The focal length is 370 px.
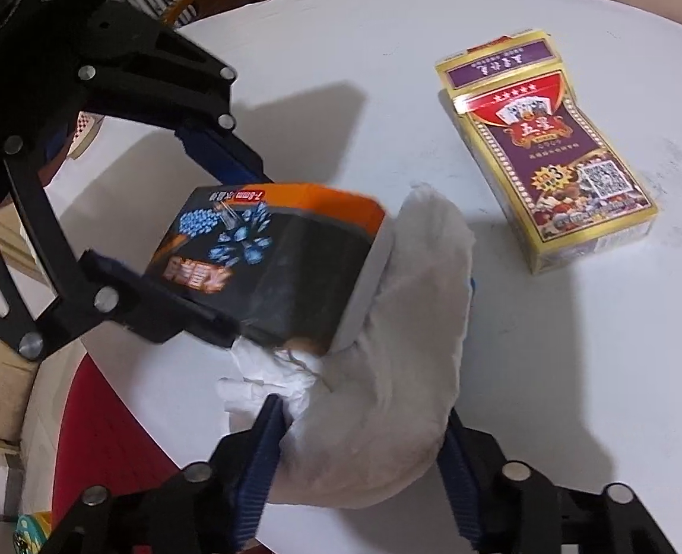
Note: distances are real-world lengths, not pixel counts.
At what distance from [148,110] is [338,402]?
0.408 ft

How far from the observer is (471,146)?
0.153m

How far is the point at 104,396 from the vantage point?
30.2 cm

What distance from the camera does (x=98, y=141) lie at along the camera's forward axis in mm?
408

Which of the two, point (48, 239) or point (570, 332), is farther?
point (570, 332)

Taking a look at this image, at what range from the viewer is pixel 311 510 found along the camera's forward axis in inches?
4.74

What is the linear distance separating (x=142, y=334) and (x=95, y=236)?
0.246 m

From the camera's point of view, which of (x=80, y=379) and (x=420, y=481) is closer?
(x=420, y=481)

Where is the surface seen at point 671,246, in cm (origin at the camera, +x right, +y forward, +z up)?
(13.8, 10.7, 1.8)

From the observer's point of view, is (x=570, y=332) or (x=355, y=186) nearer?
(x=570, y=332)

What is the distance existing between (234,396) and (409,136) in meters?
0.152

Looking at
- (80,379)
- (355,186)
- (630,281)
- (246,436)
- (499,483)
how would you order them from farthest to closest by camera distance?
(80,379), (355,186), (630,281), (246,436), (499,483)

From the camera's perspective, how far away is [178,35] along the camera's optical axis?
0.395 ft

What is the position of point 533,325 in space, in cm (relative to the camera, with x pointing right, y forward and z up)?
(7.0, 12.0, -1.6)

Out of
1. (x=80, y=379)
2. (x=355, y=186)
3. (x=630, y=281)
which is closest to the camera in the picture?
(x=630, y=281)

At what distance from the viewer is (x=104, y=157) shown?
361 millimetres

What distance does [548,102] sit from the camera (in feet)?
0.439

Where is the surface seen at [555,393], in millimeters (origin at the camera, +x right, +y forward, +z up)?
(75, 106, -39)

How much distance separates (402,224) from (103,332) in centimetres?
22.3

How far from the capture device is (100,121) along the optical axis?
0.435 metres

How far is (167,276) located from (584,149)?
0.172m

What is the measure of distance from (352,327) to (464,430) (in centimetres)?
4.3

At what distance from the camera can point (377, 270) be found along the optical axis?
109 mm
